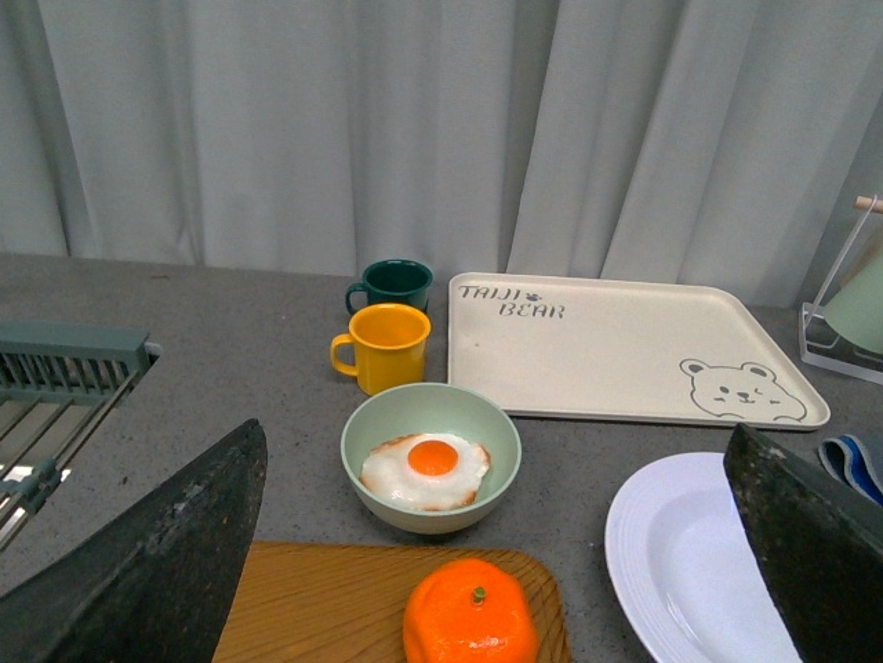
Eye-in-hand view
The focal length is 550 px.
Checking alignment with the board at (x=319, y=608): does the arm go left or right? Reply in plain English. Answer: The board at (x=319, y=608) is positioned to the gripper's left.
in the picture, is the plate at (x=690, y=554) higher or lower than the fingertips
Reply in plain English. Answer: The plate at (x=690, y=554) is lower in the picture.
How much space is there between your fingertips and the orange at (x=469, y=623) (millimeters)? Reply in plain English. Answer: Straight-line range from the fingertips to the orange at (x=469, y=623): 226 millimeters.
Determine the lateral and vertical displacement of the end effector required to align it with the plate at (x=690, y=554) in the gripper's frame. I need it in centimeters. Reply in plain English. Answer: The in-plane displacement from the gripper axis to the plate at (x=690, y=554) amounts to 17 centimeters right and 27 centimeters down.
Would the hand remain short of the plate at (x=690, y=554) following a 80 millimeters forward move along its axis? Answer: yes
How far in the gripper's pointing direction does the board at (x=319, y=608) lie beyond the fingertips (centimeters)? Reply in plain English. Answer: Ignoring sideways offset, the board at (x=319, y=608) is ahead of the fingertips along the gripper's axis by 14 centimeters.
